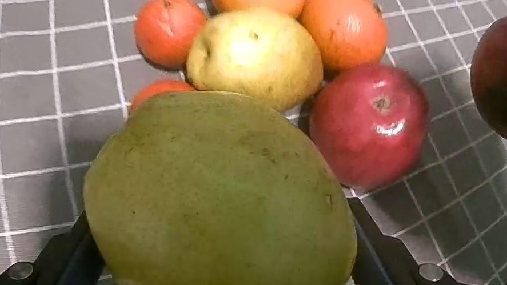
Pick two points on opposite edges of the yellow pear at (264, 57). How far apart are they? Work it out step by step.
Actual span ~ 7.5 cm
Edges: (194, 39), (323, 73)
Apparent span = sqrt((323 - 194)**2 + (73 - 39)**2) = 133 px
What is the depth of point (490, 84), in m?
0.129
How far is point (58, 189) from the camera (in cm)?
17.5
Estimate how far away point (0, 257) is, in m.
0.147
